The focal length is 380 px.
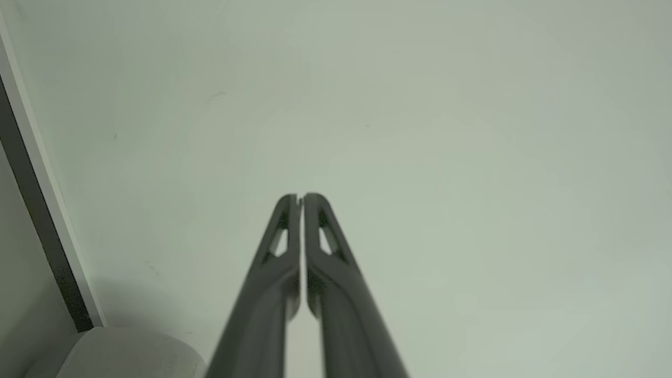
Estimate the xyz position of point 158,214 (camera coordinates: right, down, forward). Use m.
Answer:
(-0.326, 0.048, 0.671)

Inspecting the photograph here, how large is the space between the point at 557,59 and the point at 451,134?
0.184 meters

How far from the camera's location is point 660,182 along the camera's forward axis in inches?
28.15

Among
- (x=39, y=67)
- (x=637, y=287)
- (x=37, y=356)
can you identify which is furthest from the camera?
(x=637, y=287)

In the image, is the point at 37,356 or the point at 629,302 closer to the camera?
the point at 37,356

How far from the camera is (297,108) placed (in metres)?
0.597

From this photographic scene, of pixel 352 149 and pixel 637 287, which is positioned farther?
pixel 637 287

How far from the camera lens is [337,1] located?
0.527 m

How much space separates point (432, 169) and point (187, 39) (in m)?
0.448

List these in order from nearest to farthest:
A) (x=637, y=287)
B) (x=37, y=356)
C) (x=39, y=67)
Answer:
(x=39, y=67), (x=37, y=356), (x=637, y=287)

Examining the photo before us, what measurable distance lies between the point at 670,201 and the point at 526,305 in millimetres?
326

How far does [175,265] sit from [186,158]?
0.241 meters

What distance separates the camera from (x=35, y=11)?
48.5 centimetres

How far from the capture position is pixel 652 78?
2.028 ft

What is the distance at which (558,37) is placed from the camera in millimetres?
578

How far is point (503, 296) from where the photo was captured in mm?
835

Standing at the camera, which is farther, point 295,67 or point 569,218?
point 569,218

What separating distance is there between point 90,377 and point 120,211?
28.6cm

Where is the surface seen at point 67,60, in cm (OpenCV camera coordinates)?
(-40.6, -19.5, 52.2)

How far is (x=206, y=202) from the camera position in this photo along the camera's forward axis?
666mm

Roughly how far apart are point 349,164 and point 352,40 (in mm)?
202

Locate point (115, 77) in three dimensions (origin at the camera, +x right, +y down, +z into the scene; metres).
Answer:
(-0.338, -0.172, 0.544)

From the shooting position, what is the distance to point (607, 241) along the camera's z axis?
0.778m
